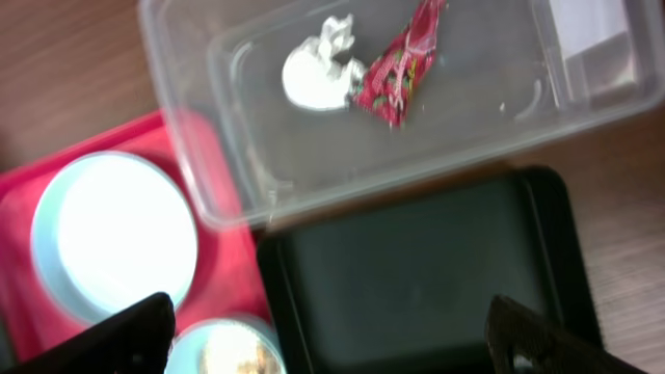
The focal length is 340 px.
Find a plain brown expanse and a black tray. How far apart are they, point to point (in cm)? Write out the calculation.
Plain brown expanse: at (75, 78), depth: about 36.3 cm
Black tray: at (384, 276), depth: about 33.1 cm
Offset across the image: about 39.0 cm
Depth offset = 36.3 - 33.1 = 3.2 cm
Distance = sqrt(offset across the image^2 + depth offset^2) = sqrt(39.0^2 + 3.2^2) = 39.1 cm
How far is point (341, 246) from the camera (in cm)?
33.6
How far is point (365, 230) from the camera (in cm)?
33.2
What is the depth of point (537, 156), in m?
0.308
